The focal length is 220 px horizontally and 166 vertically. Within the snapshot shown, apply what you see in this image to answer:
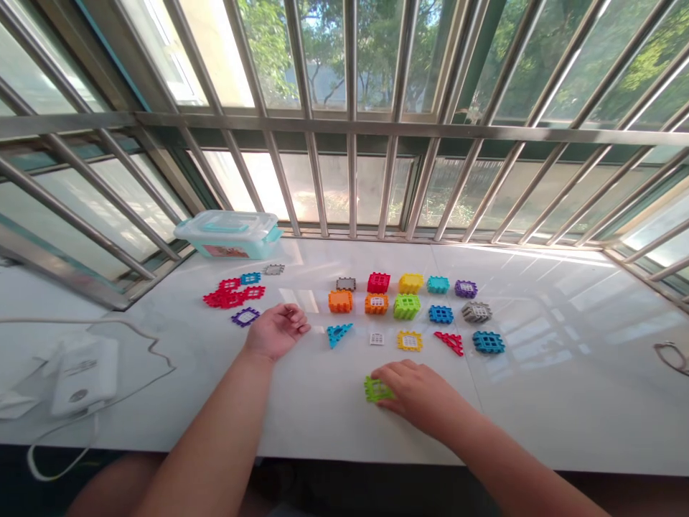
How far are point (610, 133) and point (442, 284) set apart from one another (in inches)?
22.39

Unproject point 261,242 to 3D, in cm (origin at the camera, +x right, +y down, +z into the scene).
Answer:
(-23.5, -6.1, 67.4)

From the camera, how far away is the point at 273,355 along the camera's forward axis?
1.421 ft

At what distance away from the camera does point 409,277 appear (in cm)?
55.3

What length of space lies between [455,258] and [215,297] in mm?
806

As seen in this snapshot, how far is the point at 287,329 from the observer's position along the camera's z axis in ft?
1.560

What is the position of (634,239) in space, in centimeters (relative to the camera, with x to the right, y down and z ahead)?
(102.4, -8.8, 67.5)

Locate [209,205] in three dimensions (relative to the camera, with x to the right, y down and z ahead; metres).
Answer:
(-0.454, -0.239, 0.822)

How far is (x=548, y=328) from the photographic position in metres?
0.957

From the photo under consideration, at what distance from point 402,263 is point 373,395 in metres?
0.569

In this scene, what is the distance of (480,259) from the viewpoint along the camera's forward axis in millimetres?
840

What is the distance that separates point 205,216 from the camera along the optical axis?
743mm

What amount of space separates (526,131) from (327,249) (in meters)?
0.699

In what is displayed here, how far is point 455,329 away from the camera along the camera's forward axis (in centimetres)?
48.3

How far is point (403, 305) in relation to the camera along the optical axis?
1.538 ft

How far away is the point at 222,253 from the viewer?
27.89 inches

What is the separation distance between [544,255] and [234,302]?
1073mm

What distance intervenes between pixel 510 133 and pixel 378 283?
1.763ft
